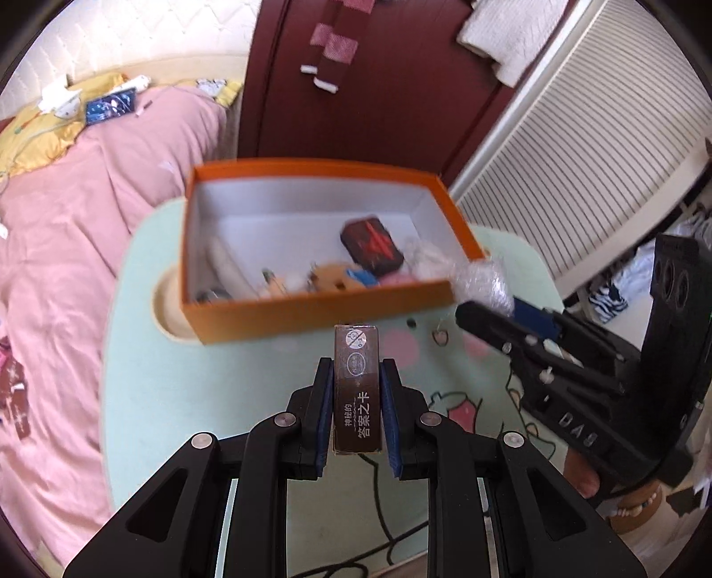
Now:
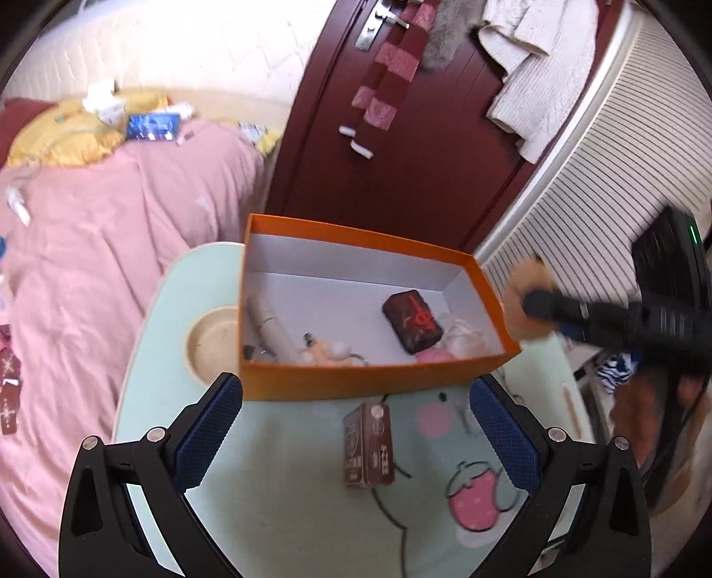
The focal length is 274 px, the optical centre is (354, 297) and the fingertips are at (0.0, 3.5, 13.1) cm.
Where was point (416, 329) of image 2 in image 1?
[372, 255]
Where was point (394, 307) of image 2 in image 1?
[349, 235]
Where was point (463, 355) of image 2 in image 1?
[426, 279]
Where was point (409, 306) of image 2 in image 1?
[366, 232]
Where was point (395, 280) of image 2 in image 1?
[357, 207]
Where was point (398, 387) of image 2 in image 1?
[359, 315]
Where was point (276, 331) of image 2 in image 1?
[231, 273]
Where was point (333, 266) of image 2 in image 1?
[288, 202]
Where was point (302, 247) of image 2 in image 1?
[252, 190]
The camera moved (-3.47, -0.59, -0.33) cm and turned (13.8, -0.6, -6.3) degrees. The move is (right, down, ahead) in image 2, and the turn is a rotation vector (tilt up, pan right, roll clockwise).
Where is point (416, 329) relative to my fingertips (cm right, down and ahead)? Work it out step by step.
Same point in image 1: (372, 255)
Lens distortion: small
With the camera's turn undone = (372, 255) rotated by (-13.8, 0.6, 6.3) degrees = (376, 324)
Shift in x = 376 − 416 = -40 px
Pixels from centre = 376 − 354 = 22 px
Depth = (focal length × move right − pixels from centre × move ahead) ÷ shift = (274 × (-3.47) − 22 × (-0.33)) ÷ (-40) = (-950.78 − (-7.26)) ÷ (-40) = -943.52 ÷ (-40) = 23.6 cm
Right of the camera ≈ 5.5 cm
Down from the camera ≈ 2.8 cm
Offset = (right, down, depth) − fingertips = (5.5, 2.8, 23.6) − (0.0, 3.5, 13.1) = (5.5, -0.7, 10.5) cm
Between the fingers? no
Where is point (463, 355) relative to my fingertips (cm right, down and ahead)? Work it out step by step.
Same point in image 1: (426, 279)
Lens distortion: too large to triangulate
Depth ≈ 24.6 cm
Right of the camera ≈ 10.6 cm
Down from the camera ≈ 5.6 cm
Offset = (right, down, depth) − fingertips = (10.6, 5.6, 24.6) − (0.0, 3.5, 13.1) = (10.6, 2.1, 11.5) cm
Between the fingers? no
